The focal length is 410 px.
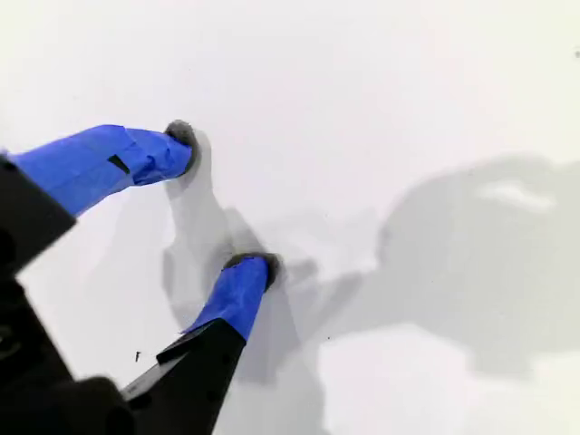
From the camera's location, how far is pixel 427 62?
4.60 inches

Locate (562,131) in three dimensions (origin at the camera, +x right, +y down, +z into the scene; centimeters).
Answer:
(7.1, -2.2, 10.9)

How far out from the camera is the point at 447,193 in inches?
4.82

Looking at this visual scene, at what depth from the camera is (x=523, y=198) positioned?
0.380ft

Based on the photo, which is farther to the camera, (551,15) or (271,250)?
(271,250)

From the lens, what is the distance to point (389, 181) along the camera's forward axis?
128 millimetres

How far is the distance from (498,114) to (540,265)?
4.5cm

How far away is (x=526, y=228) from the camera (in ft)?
0.39

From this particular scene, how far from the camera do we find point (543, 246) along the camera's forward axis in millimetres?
117

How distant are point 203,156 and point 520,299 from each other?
11.4 cm

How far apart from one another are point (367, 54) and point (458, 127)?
3.4 cm

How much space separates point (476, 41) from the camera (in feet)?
0.36

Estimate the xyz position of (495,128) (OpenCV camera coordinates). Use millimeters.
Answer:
(56, -25, 114)

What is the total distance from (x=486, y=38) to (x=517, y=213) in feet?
0.16

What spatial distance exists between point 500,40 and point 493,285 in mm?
69

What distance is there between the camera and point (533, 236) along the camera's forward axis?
117 millimetres

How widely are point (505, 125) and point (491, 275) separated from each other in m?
0.04

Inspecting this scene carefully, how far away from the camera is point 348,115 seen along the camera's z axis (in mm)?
128

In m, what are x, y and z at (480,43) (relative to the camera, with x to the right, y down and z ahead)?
(0.050, -0.047, 0.111)
